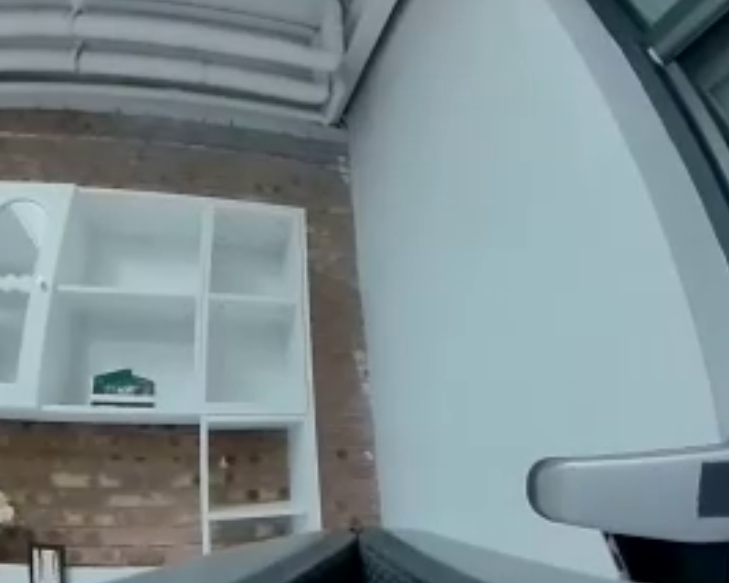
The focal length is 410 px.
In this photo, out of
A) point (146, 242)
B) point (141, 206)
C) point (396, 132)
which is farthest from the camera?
point (396, 132)

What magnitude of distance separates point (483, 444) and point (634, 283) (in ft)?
1.642

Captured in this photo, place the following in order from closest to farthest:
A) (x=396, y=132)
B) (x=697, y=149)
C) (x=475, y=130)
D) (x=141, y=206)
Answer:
(x=697, y=149)
(x=475, y=130)
(x=141, y=206)
(x=396, y=132)

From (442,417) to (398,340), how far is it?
0.334 metres

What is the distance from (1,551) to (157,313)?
881 millimetres

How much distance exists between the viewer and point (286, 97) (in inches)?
62.55

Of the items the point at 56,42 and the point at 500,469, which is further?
the point at 56,42

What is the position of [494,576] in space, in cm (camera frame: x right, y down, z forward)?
(2.8, 6.0, 7.3)

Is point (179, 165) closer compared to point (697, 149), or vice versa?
point (697, 149)

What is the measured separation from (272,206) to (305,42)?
980 millimetres

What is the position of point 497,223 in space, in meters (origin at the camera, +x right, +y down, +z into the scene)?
(0.307, -0.161, 0.935)

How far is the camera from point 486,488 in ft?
2.850

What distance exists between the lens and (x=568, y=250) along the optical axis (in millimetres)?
738

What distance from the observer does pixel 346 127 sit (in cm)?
197.4

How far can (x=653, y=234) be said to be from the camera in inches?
22.49

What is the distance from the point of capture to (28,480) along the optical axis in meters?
0.949

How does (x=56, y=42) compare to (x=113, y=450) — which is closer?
(x=113, y=450)

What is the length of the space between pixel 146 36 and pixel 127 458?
1422 mm

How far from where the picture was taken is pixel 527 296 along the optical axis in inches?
32.59

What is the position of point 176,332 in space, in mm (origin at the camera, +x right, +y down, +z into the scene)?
(-599, 125, 1244)

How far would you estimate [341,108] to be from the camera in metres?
1.791

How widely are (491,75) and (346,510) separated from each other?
1386 millimetres

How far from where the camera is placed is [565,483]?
5.05 inches
